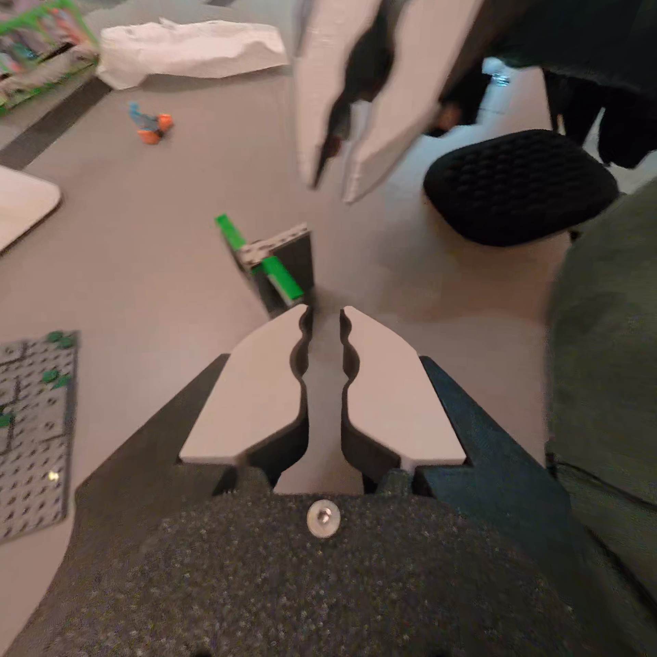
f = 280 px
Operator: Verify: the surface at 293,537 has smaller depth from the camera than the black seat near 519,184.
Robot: Yes
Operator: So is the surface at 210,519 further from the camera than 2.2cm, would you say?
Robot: Yes
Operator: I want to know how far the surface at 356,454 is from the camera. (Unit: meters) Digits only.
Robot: 0.072
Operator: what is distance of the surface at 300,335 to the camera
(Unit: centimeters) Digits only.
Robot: 10.4
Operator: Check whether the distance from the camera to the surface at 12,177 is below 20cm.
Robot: No
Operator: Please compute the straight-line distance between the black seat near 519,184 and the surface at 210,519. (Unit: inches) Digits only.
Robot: 13.5
